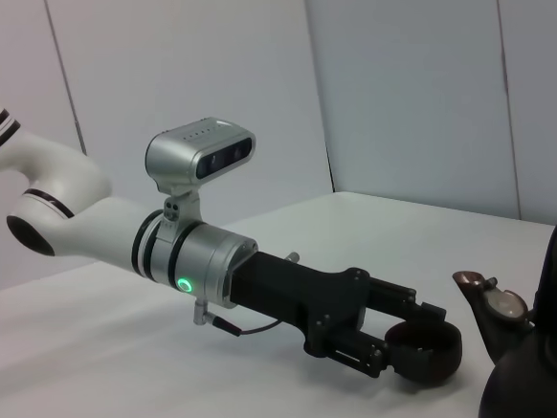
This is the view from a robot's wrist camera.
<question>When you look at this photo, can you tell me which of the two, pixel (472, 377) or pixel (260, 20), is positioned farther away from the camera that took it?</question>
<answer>pixel (260, 20)</answer>
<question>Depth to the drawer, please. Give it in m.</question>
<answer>I don't see any drawer in this image.</answer>
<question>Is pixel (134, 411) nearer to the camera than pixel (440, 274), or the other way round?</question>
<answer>pixel (134, 411)</answer>
